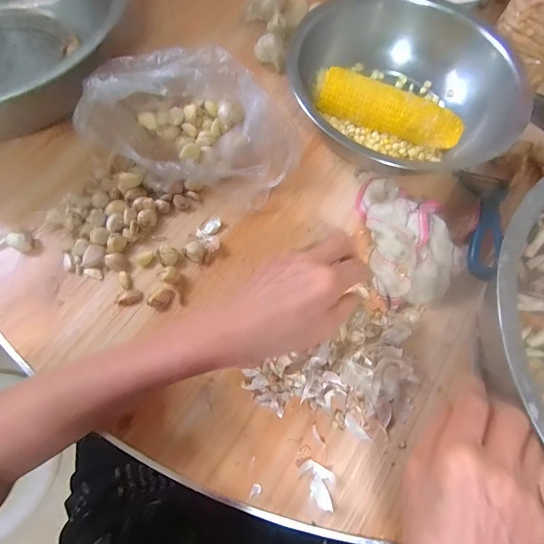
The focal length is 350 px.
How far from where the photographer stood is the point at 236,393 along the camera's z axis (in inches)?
13.54

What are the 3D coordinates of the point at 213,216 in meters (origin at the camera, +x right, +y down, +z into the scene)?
(-0.068, -0.064, 0.404)

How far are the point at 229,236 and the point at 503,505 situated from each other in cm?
32.9

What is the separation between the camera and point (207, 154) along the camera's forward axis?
0.411 metres

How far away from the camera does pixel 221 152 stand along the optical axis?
0.409 m

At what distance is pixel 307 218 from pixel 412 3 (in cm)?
27.6

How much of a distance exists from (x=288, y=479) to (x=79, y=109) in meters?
0.443

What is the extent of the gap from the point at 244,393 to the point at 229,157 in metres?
0.264

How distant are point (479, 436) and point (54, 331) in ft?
1.288

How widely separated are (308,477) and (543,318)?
0.833ft

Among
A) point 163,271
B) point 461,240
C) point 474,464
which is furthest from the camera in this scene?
point 461,240

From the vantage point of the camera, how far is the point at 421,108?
0.410m

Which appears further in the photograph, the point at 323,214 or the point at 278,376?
the point at 323,214

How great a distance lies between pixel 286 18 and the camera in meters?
0.510

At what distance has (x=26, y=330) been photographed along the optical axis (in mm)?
361

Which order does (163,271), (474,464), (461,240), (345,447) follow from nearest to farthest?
(474,464), (345,447), (163,271), (461,240)

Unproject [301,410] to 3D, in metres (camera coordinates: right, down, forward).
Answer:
(0.029, 0.136, 0.341)

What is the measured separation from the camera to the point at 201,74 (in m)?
0.373

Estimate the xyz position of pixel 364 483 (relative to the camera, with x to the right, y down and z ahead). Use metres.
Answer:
(0.086, 0.197, 0.323)

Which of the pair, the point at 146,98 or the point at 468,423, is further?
the point at 146,98

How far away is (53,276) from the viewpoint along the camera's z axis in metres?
0.379

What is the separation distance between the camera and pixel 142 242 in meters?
0.392

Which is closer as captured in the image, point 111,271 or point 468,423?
point 468,423
